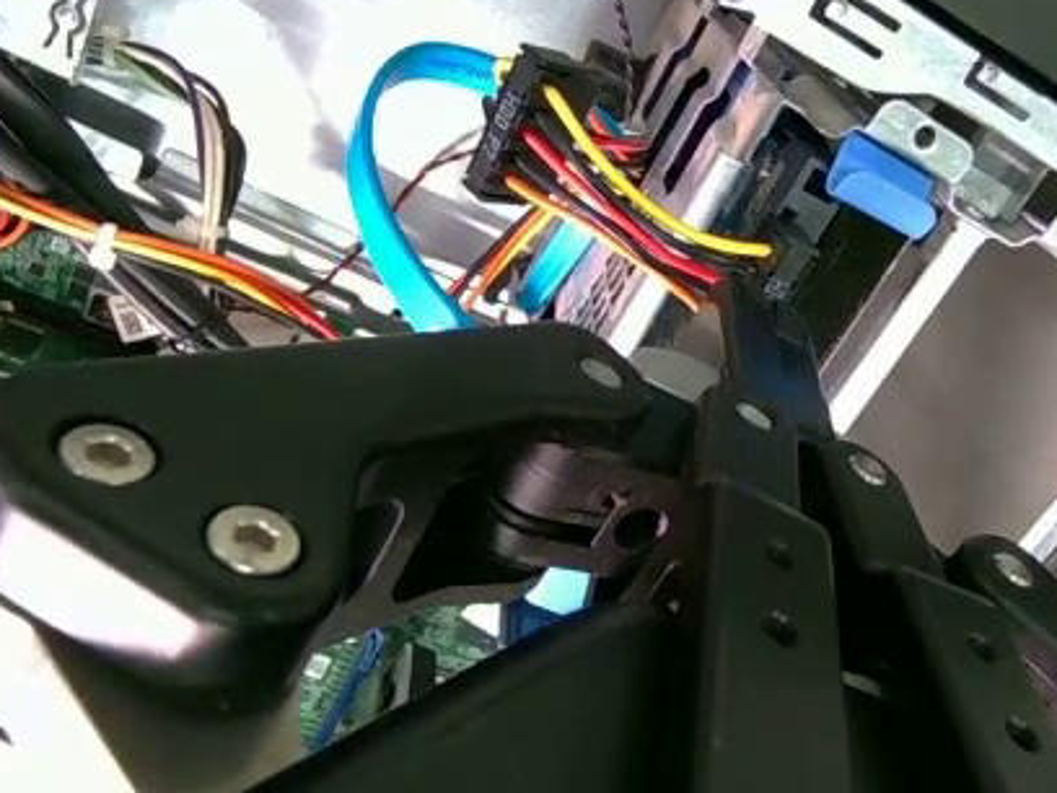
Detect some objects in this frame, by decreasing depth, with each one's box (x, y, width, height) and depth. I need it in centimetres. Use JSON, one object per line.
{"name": "multicolored wire bundle", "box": [93, 41, 153, 210], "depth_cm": 23.7}
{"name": "black power connector", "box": [464, 44, 163, 158], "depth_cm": 15.7}
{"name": "multicolored wire bundle", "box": [451, 86, 321, 222], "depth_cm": 15.7}
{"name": "blue plastic latch", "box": [826, 132, 112, 109], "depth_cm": 14.9}

